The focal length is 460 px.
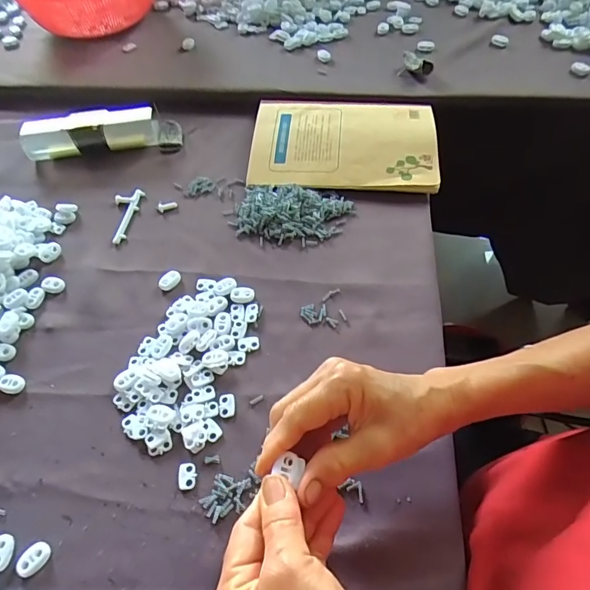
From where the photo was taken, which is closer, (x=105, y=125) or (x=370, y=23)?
(x=105, y=125)

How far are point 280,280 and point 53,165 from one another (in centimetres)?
33.7

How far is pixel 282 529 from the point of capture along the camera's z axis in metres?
0.229

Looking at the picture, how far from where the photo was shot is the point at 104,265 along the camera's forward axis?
46.7cm

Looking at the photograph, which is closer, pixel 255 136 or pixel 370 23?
pixel 255 136

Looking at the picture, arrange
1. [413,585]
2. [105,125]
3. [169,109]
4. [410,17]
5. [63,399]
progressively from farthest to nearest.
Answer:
[410,17] > [169,109] > [105,125] > [63,399] > [413,585]

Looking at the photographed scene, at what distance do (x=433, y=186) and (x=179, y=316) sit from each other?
295 millimetres

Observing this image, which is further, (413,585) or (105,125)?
(105,125)

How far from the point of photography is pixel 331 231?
1.551ft

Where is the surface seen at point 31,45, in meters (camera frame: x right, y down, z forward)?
(-0.396, -0.375, 0.688)

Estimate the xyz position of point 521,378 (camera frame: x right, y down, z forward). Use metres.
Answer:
(0.146, 0.054, 0.296)

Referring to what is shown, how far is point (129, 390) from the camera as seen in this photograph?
38.2cm

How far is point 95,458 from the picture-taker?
357mm

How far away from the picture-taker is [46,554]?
32.0 cm

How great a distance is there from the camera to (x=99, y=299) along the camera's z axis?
0.442 metres

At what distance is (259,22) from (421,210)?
420 mm

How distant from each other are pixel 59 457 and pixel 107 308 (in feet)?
0.453

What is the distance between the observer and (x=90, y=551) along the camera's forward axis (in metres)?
0.322

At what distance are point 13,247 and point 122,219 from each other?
108 mm

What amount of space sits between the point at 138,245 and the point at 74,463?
222 millimetres

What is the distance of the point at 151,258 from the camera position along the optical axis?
18.32 inches

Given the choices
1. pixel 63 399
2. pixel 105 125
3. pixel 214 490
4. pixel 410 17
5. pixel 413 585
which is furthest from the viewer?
pixel 410 17

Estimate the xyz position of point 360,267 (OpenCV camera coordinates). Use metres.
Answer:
(0.064, -0.026, 0.445)
